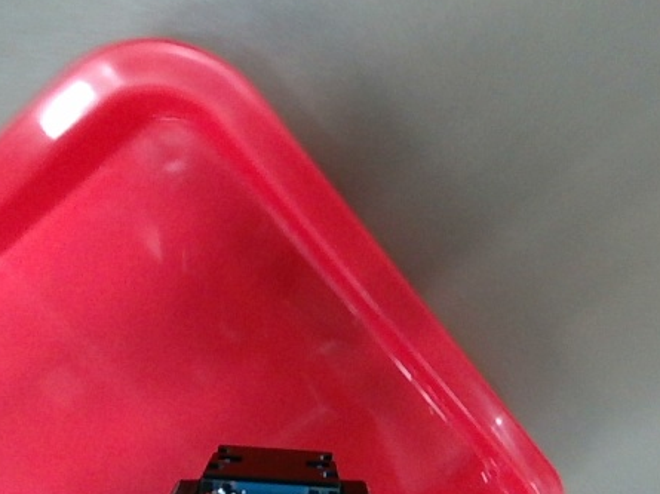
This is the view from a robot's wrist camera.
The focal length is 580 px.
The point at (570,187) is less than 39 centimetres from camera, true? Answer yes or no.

yes

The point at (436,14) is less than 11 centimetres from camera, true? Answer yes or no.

no

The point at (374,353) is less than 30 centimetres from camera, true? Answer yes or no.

yes

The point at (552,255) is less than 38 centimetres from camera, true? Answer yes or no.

yes

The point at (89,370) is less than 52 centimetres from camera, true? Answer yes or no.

yes

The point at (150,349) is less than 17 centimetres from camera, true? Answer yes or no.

no

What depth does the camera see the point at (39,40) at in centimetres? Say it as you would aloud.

eighteen centimetres

